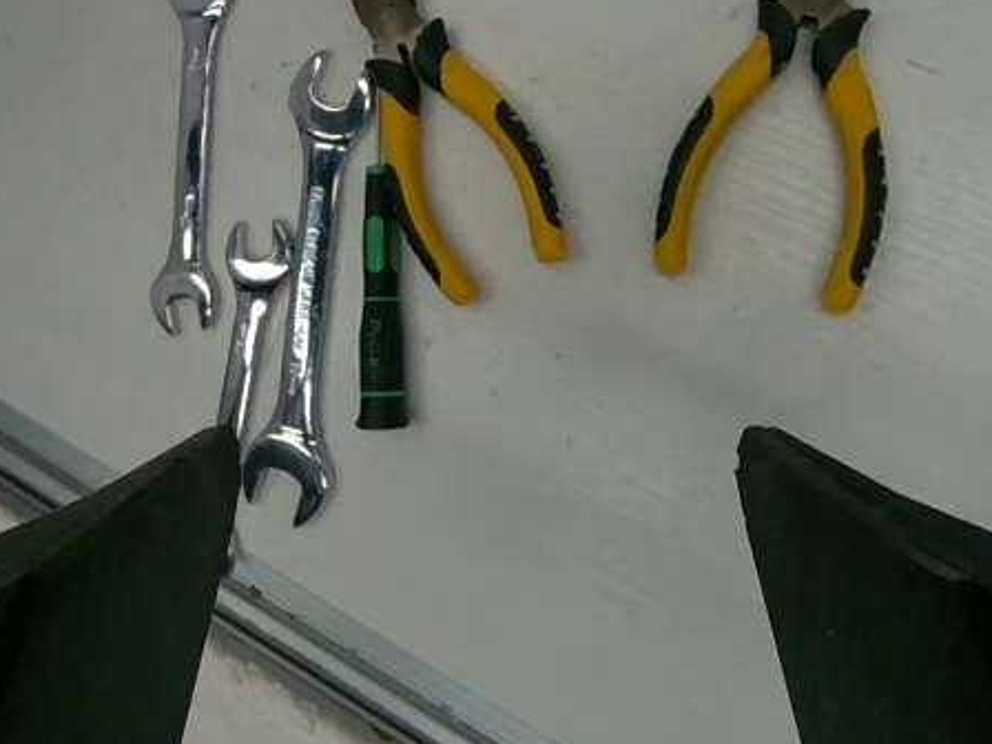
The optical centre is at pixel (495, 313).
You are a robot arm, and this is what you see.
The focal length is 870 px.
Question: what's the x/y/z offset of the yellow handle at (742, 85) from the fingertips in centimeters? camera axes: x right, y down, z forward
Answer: (8.2, -9.7, 13.2)

